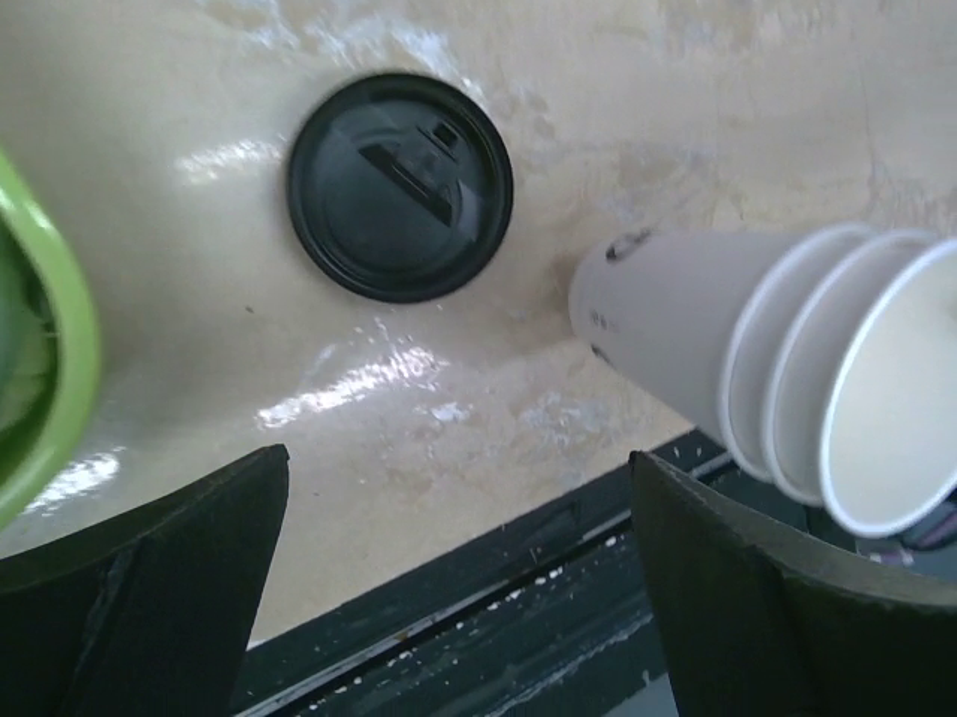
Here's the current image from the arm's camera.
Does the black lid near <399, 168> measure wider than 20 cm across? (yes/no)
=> No.
